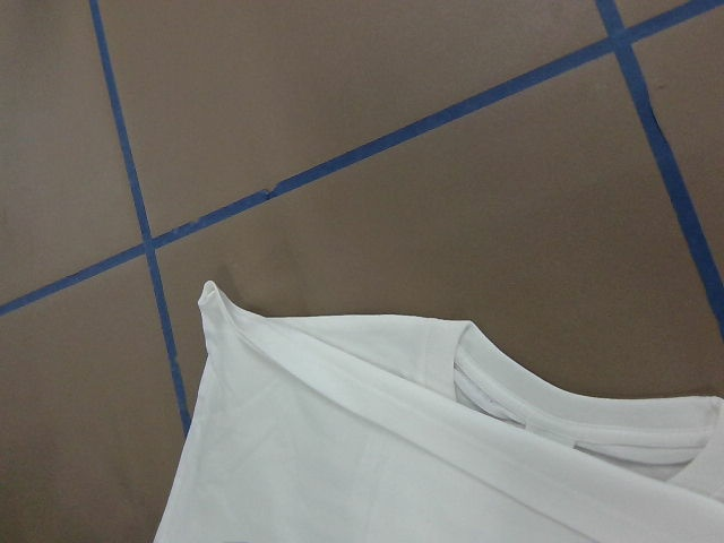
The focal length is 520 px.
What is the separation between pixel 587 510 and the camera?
0.31 metres

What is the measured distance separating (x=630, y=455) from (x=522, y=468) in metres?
0.06

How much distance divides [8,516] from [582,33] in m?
0.64

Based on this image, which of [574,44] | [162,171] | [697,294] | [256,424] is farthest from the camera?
[162,171]

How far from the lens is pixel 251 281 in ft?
1.35

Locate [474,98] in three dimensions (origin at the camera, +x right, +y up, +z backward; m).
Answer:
(0.076, 0.116, -0.356)

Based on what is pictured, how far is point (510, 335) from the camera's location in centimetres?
33.9

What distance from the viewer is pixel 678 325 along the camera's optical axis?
30.4 centimetres

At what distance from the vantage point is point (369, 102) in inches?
15.14

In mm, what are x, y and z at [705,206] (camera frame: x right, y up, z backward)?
(198, 37, -303)

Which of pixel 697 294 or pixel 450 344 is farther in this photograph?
pixel 450 344

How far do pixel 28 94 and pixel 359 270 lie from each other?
404mm

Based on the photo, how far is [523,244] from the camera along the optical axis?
0.34m

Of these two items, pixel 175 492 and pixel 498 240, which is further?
pixel 175 492

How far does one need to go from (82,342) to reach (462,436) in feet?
1.15

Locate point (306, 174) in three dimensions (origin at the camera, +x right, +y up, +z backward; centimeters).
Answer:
(-4.4, 7.3, -40.1)

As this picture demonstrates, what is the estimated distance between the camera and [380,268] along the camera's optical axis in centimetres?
37.4

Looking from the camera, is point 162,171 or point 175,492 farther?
point 162,171

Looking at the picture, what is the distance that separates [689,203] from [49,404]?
1.786 ft

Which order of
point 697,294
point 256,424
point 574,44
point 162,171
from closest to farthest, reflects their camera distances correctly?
1. point 697,294
2. point 574,44
3. point 256,424
4. point 162,171

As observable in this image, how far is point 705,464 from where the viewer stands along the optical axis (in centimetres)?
29.2

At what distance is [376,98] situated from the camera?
1.256 feet

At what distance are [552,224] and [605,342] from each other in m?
0.08
